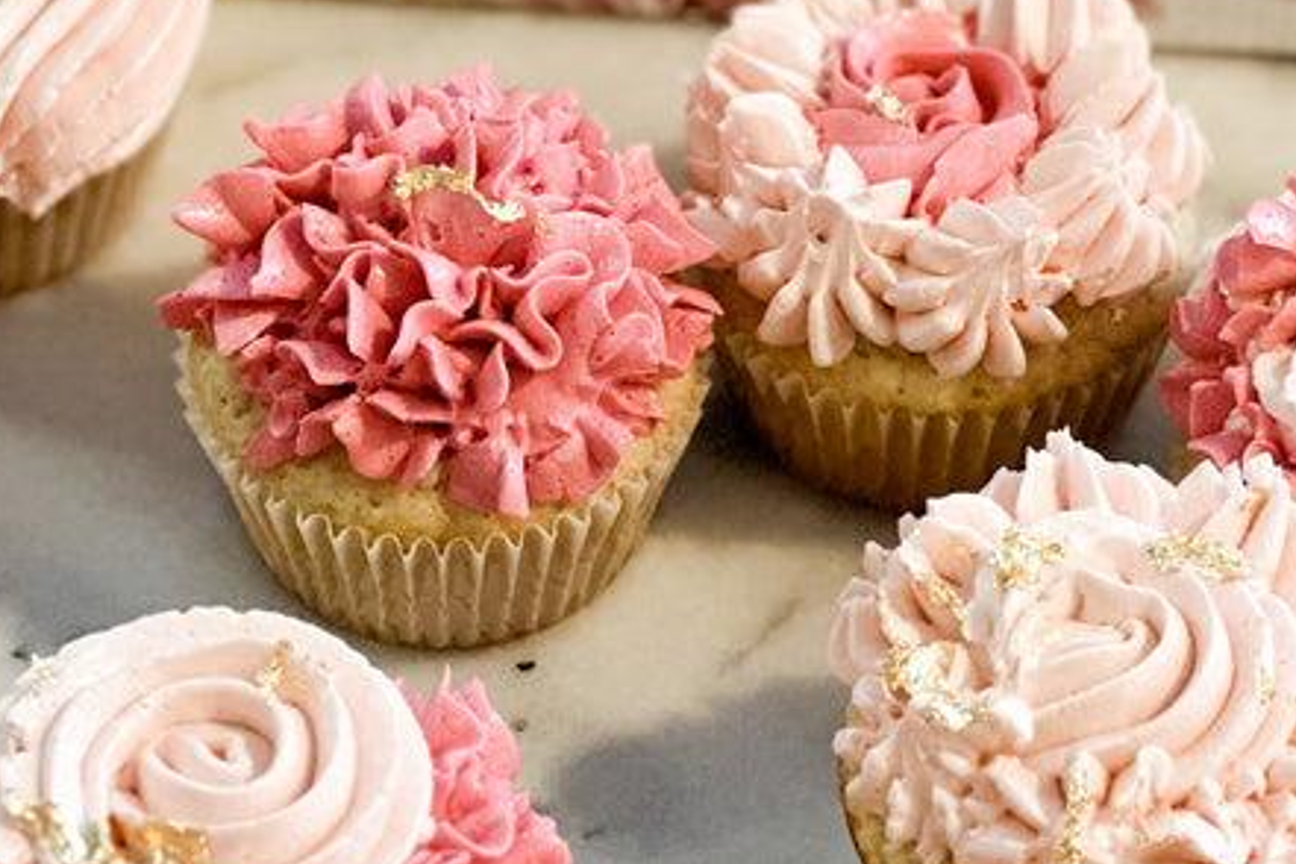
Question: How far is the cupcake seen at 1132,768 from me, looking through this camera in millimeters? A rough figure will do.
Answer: Approximately 675 millimetres

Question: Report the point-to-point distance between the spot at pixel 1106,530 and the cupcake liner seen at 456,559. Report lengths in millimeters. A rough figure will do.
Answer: Approximately 90 millimetres

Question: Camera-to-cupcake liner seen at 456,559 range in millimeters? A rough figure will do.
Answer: Approximately 726 millimetres

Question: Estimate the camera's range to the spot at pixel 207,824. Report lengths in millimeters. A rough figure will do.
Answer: Approximately 663 millimetres

